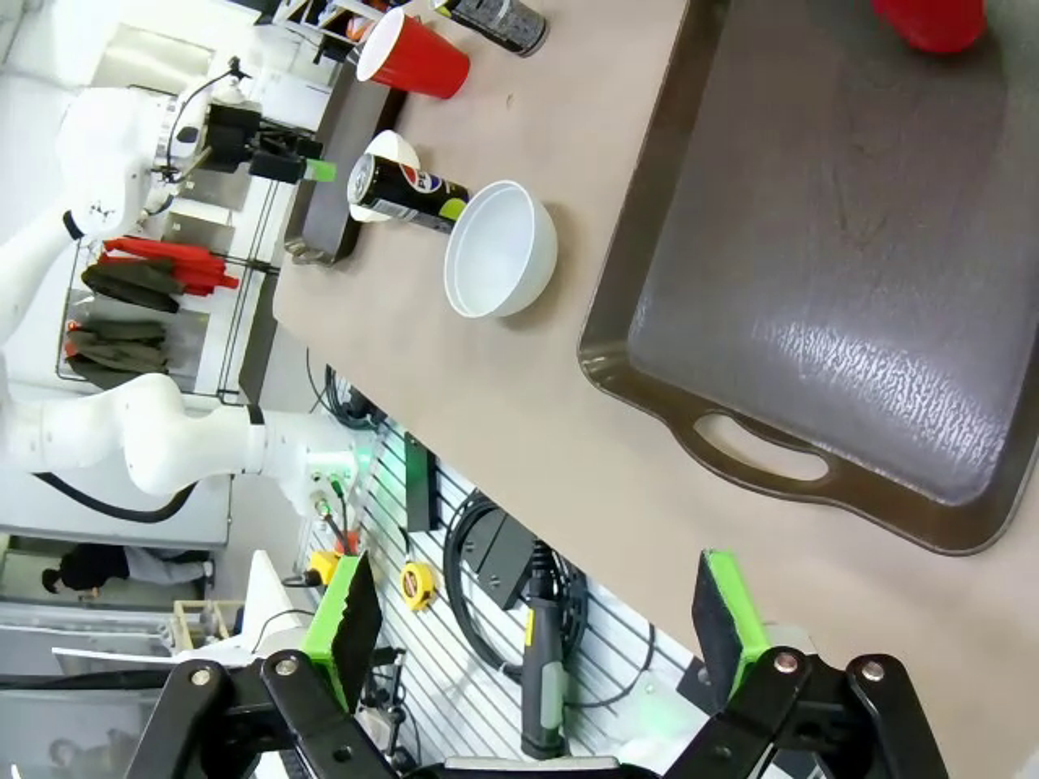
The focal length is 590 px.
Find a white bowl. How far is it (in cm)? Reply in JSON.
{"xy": [504, 247], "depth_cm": 51.3}
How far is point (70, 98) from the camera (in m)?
2.594
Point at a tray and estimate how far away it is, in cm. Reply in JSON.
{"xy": [820, 279], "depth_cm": 29.5}
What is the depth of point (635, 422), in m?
0.390
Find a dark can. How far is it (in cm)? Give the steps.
Location: (406, 193)
Edges: (399, 218), (416, 168)
Size in pixels = √((416 − 399)² + (218 − 168)²) = 53 px
True size ≈ 5.0 cm
Distance from the camera = focal length × true size / size in pixels = 590 × 5.0 / 53 = 55.7 cm
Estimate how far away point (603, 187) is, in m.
0.438
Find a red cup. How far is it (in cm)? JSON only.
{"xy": [406, 55], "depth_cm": 55.9}
